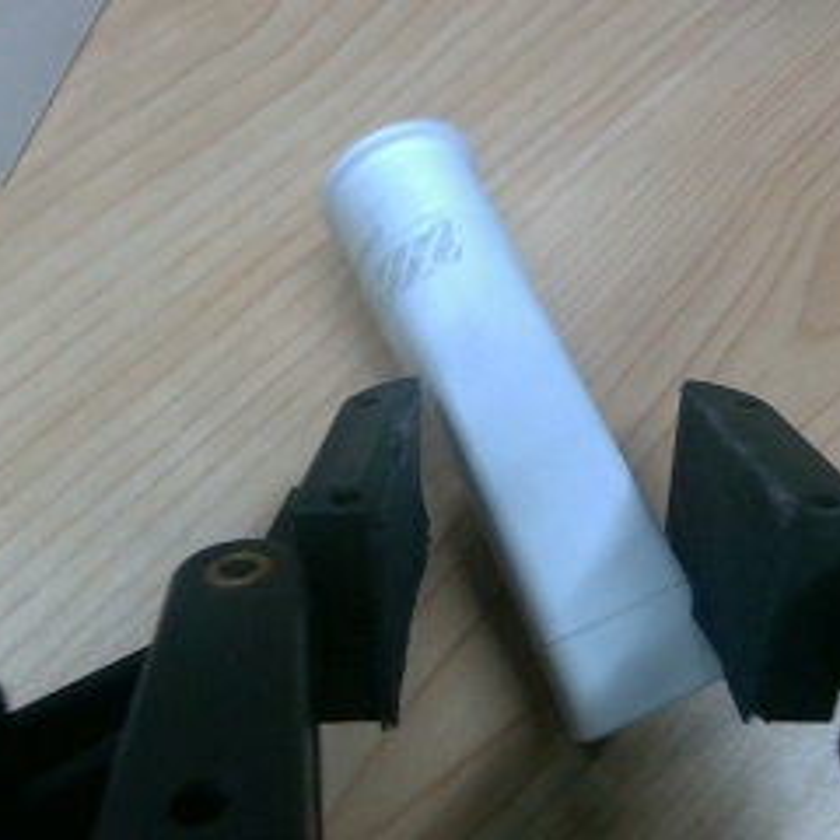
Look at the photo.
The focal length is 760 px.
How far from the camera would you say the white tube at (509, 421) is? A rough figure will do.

Somewhere near 0.09 m.

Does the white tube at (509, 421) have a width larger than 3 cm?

Nope.

